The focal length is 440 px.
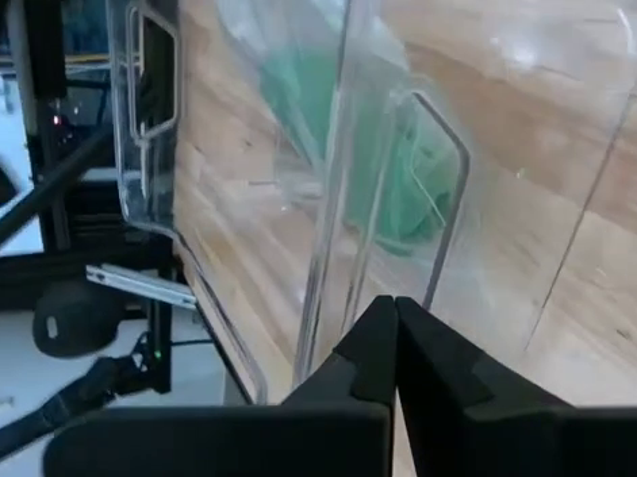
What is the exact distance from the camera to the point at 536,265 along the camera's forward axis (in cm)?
16.5

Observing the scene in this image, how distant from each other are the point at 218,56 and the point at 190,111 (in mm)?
111

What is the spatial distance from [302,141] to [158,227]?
0.39 m

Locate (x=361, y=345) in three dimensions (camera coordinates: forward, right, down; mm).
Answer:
(77, 8, 19)

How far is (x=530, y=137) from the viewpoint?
0.532 ft

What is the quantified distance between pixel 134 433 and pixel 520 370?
0.18 m

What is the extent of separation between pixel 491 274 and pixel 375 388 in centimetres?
14.0

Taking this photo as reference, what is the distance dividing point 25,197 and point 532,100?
56.2 centimetres

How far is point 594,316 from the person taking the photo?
148 mm

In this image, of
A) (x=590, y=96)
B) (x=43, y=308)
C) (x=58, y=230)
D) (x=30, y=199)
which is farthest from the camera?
(x=58, y=230)

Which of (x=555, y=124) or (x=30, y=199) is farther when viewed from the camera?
(x=30, y=199)

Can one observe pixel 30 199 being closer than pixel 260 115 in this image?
No

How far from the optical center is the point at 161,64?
1.737ft

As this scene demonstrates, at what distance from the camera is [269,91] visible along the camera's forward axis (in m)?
0.35

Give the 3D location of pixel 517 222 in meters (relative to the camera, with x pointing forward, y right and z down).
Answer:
(0.171, 0.081, -0.007)

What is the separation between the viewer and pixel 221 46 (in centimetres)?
42.2

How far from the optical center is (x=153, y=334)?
750 mm

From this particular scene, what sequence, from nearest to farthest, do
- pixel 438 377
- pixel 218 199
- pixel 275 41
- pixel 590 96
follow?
pixel 438 377, pixel 590 96, pixel 275 41, pixel 218 199

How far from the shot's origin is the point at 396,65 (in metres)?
0.22

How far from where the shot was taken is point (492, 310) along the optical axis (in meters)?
0.18

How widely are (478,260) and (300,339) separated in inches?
7.35

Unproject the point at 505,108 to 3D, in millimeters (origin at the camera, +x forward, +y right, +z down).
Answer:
(171, 76, -53)

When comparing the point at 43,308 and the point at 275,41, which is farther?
the point at 43,308
